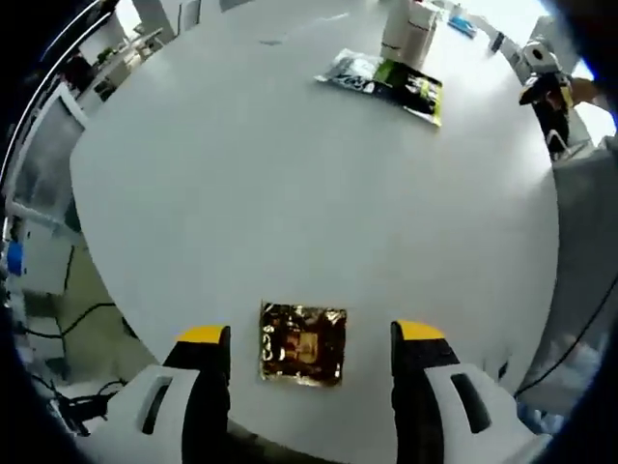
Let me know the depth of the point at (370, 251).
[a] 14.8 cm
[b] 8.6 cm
a
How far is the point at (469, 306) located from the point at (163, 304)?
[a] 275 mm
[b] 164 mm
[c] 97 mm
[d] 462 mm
a
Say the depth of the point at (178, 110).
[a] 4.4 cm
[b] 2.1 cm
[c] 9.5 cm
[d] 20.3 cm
d
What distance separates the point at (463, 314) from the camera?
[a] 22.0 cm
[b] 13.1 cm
b
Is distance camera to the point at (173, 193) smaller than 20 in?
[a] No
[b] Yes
b
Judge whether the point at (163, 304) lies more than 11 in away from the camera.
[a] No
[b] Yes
a
